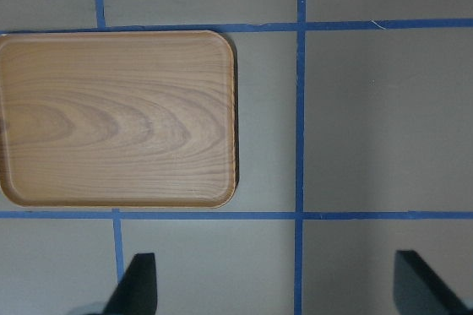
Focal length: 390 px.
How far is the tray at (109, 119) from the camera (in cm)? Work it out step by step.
Actual span ≈ 22.5 cm
Opposite edges: (110, 33), (112, 206)
Apparent span = sqrt((112 - 110)^2 + (206 - 33)^2) = 173 px
Distance = focal length * actual span / apparent span = 390 * 22.5 / 173 = 50.7 cm
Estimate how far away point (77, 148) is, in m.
0.509
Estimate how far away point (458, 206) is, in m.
0.501
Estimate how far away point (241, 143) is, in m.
0.500
